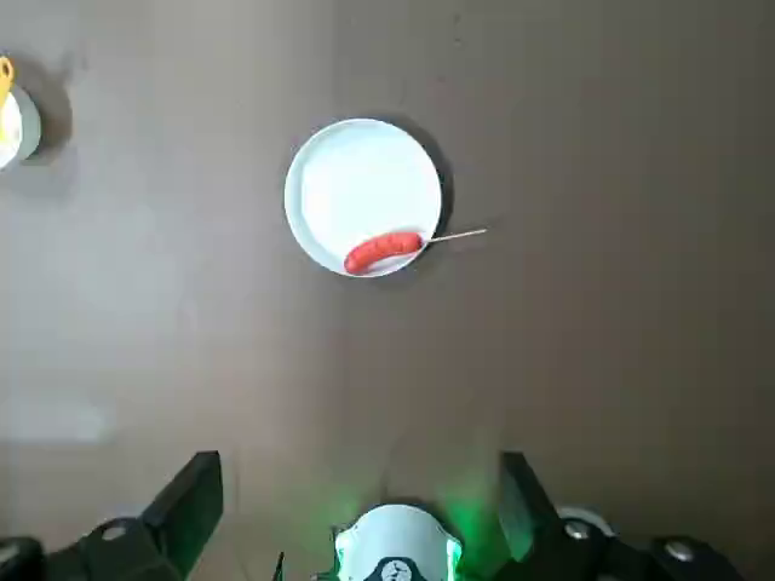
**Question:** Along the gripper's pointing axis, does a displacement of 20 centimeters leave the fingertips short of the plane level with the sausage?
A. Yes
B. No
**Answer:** A

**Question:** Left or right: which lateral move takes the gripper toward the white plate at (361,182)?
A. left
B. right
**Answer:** A

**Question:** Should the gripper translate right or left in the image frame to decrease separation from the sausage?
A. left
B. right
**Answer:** B

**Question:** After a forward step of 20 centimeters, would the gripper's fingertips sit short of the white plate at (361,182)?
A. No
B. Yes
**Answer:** B

